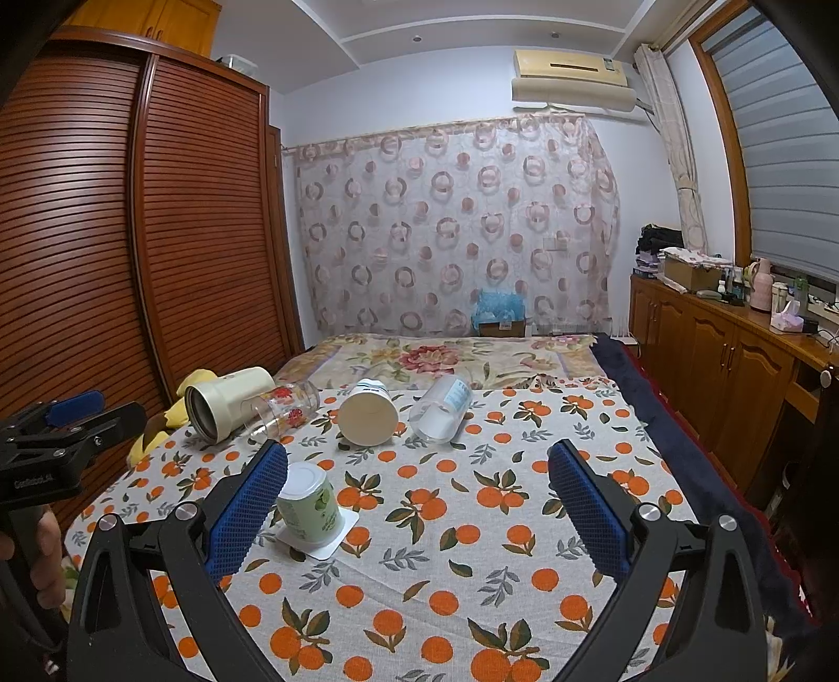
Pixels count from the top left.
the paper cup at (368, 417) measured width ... 2.7 inches
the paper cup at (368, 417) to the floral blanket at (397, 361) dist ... 40.1 inches
